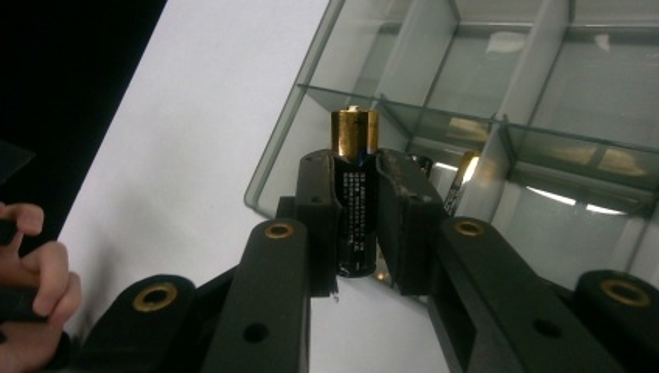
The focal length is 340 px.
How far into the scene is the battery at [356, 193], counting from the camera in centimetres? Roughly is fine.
I'd say 9 centimetres.
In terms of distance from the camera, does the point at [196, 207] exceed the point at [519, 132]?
Yes
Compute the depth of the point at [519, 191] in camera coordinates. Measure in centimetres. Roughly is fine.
It's 14 centimetres away.
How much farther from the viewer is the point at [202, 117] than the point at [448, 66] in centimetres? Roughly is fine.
Depth difference is 11 centimetres.
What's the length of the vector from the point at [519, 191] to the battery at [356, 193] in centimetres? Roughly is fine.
Straight line: 8 centimetres.
